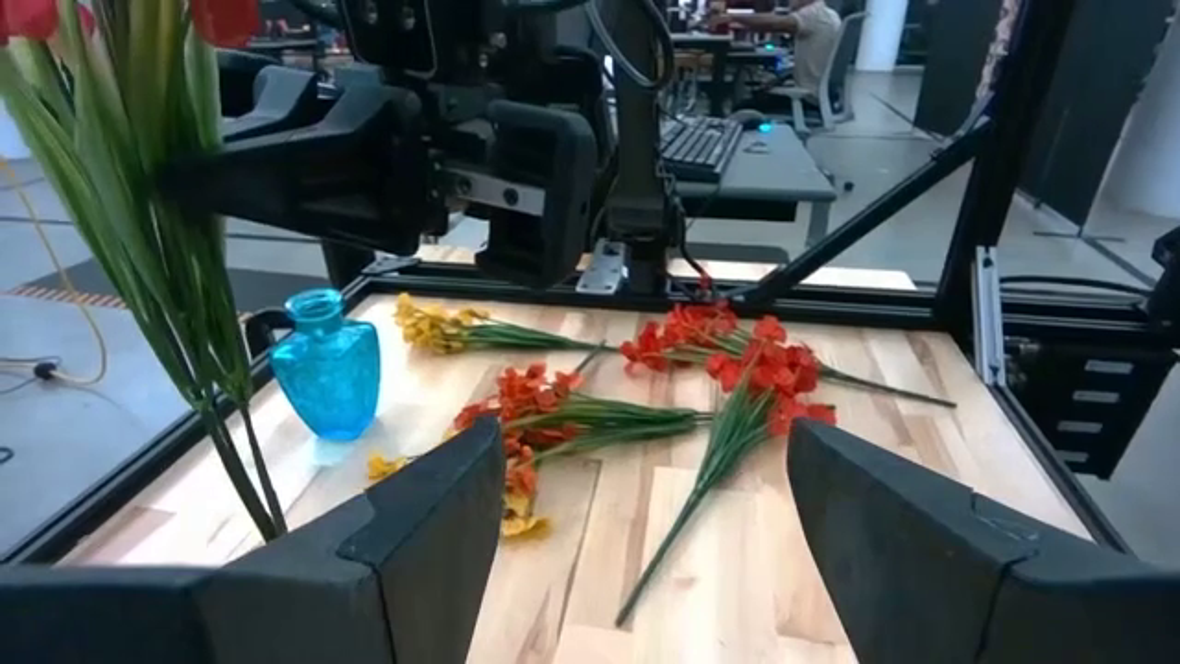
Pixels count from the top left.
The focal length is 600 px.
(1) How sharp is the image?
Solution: The image is slightly soft, with the background blurrier than the tabletop.
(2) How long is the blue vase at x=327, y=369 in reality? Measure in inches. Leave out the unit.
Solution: 5.3
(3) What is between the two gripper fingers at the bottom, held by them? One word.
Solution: Nothing
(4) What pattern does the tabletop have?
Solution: light and dark wood grain
